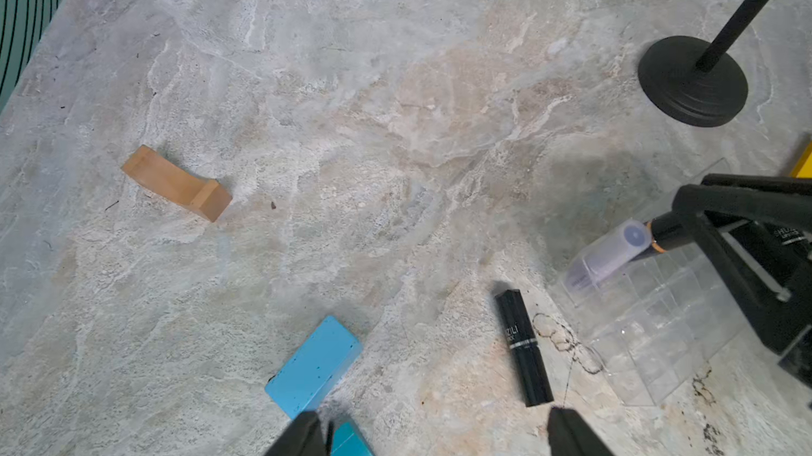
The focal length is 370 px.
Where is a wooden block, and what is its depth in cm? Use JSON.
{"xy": [177, 182], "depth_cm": 30.2}
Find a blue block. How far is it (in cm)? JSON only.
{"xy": [315, 369], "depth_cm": 23.3}
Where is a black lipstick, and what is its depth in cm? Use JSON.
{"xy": [664, 233], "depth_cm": 22.1}
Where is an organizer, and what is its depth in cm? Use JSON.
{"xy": [656, 335], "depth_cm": 28.6}
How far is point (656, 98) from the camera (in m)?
0.384
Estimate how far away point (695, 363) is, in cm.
28.0
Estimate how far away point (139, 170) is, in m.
0.295
